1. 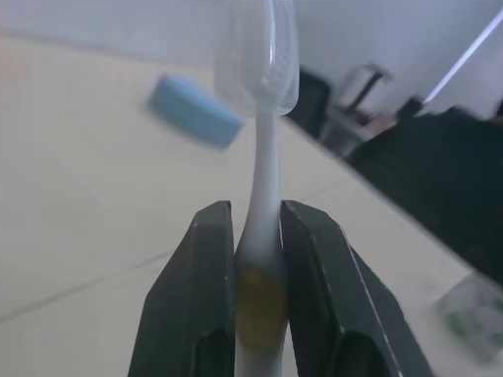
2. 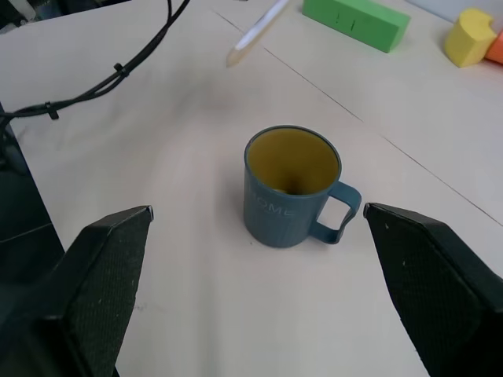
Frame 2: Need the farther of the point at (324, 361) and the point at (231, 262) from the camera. point at (231, 262)
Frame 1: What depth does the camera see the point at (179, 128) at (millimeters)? 441
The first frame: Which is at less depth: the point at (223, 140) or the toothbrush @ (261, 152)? toothbrush @ (261, 152)
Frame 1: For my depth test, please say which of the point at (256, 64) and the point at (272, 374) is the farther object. point at (256, 64)
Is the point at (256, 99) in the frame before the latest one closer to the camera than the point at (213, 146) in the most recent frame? yes
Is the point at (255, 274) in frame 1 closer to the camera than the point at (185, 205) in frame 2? yes
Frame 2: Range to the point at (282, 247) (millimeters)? 305
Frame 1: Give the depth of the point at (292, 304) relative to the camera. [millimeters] 78
